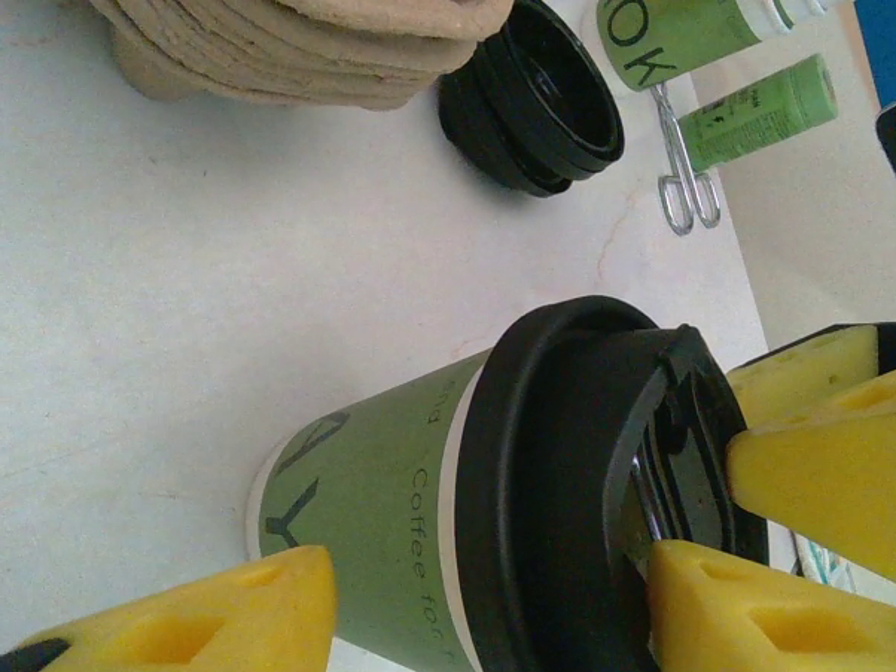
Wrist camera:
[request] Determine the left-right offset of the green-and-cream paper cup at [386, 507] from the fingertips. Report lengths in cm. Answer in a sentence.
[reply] To line the gripper up with the green-and-cream paper cup at [386, 507], it needs to move 1.9 centimeters left.
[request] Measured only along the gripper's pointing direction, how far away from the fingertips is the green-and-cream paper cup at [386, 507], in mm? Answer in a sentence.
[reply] Only counting the approach direction, the green-and-cream paper cup at [386, 507] is forward of the fingertip plane by 19 millimeters.
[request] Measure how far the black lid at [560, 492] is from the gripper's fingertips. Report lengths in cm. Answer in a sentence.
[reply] Measured at the fingertips, my distance to the black lid at [560, 492] is 1.8 centimeters.
